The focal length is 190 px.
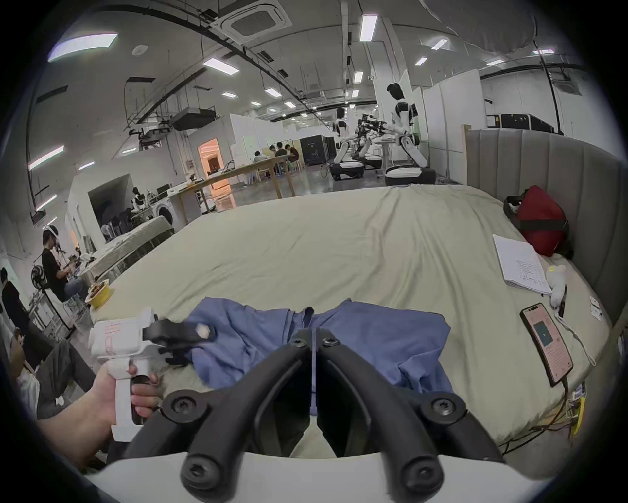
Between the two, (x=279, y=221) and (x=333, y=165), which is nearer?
(x=279, y=221)

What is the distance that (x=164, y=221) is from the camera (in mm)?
1741

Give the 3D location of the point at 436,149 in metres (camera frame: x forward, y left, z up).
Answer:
(2.684, -2.328, 1.940)

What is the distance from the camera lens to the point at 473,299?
0.248 meters

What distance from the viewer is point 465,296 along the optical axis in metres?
0.260

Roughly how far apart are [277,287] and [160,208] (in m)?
3.058

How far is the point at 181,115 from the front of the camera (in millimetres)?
4075

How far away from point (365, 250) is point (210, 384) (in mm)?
438

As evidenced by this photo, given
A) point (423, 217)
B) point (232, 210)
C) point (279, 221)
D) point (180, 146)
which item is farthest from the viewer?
point (180, 146)

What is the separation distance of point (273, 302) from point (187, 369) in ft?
0.712

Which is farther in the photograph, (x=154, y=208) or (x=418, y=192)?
(x=154, y=208)

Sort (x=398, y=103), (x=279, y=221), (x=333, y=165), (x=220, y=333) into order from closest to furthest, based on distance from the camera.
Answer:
(x=220, y=333)
(x=279, y=221)
(x=398, y=103)
(x=333, y=165)

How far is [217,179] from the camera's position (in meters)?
1.942

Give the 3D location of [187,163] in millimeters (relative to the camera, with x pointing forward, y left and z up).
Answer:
(6096, 5346, 3750)

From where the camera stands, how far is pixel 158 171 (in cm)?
523.7

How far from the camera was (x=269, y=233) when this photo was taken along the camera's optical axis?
698 millimetres

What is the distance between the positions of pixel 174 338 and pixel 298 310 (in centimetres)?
23.3

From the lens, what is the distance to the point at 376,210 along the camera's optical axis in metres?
0.690

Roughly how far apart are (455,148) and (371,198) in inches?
106.52

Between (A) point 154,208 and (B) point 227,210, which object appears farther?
(A) point 154,208

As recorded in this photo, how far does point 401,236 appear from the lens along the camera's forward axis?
1.576 ft

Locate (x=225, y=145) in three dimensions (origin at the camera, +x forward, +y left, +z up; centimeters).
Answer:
(594.9, 346.1, 416.0)

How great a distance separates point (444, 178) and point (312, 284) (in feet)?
11.200
